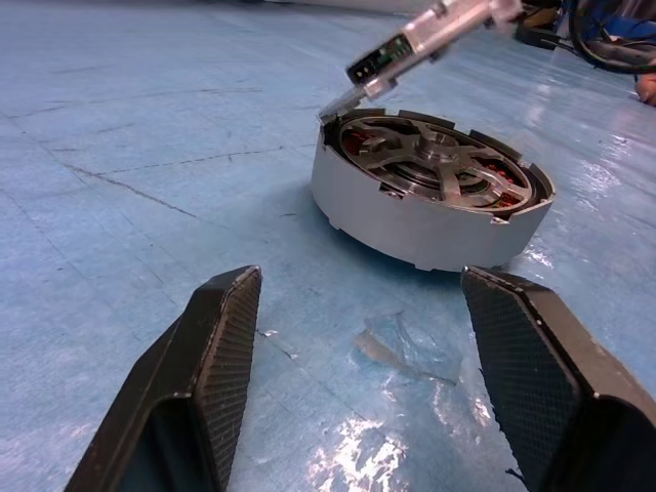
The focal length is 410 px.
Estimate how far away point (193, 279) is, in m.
0.12
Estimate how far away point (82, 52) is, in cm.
27.7
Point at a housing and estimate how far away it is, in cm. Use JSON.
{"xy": [431, 211], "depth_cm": 12.3}
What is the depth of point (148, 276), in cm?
12.3
